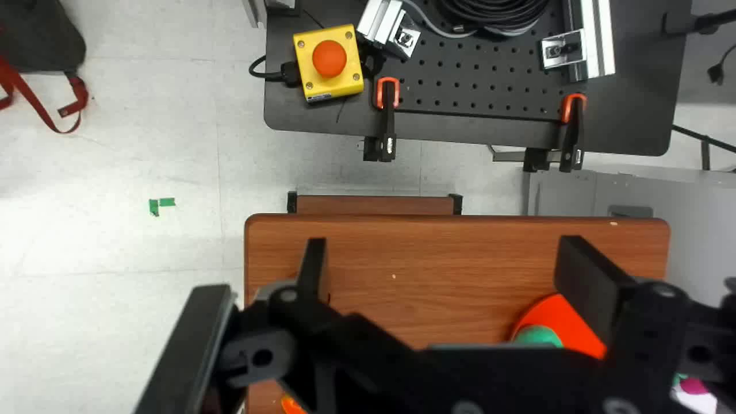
Operator: I'm checking: the black bench @ (471,123) further than 100 centimetres from the camera? Reply YES or NO.
Robot: NO.
Operator: Let me check the distance from the black bench @ (471,123) to the table @ (402,259). Give it in cm. Reply in plain English.
Robot: It's about 21.5 centimetres.
Operator: How far from the camera would you say the point at (410,165) is (cm)? Reply in plain English.
Robot: That's 129.7 centimetres.
